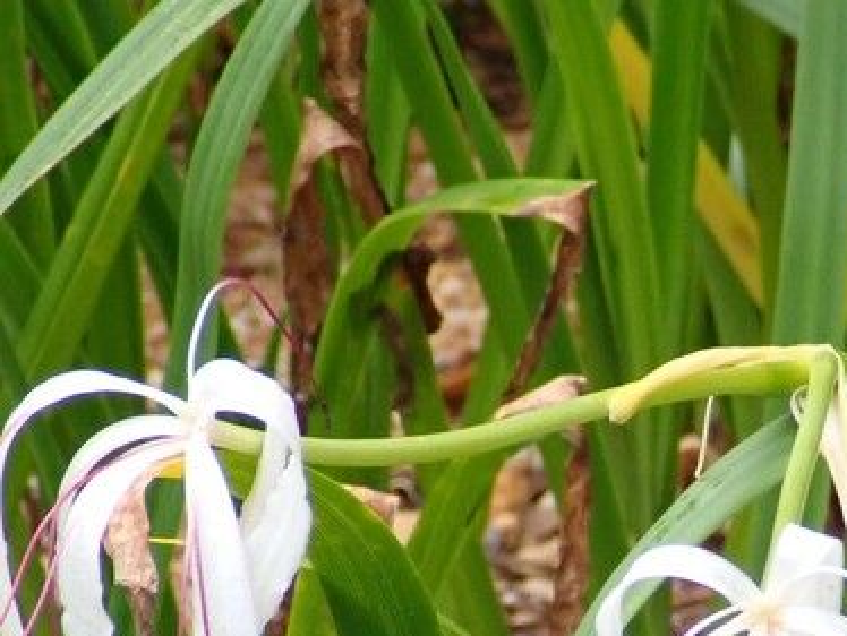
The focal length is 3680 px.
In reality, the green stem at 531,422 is 0.6 cm wide.
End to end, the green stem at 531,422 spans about 12.7 cm.
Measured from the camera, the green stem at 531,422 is 79.3 cm away.
